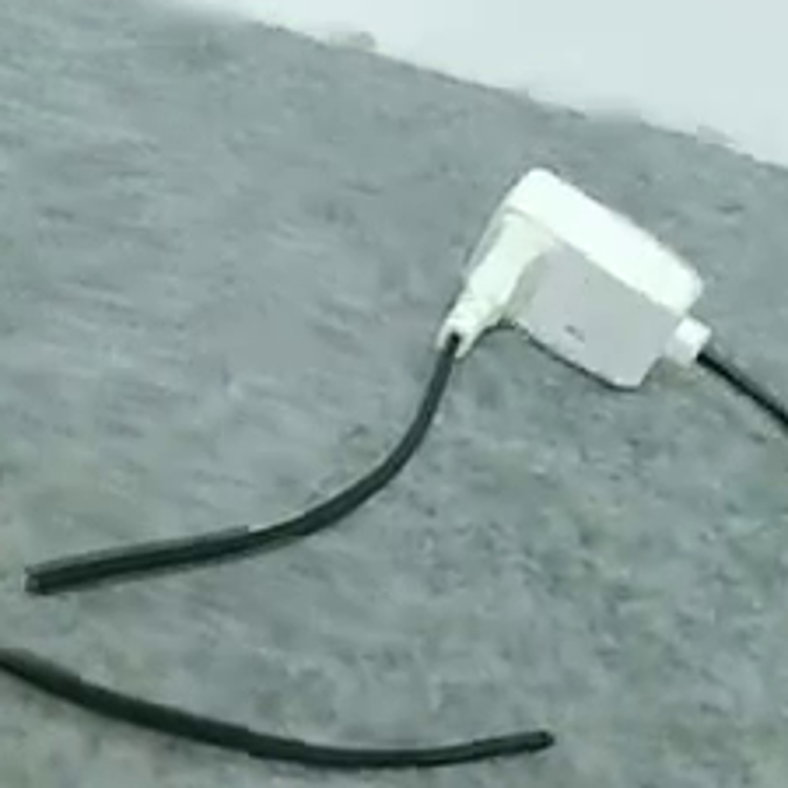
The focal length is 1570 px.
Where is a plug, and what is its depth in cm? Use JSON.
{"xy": [565, 267], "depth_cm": 35.9}
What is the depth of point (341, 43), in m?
0.444
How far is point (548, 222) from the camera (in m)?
0.357
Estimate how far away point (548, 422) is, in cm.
35.3
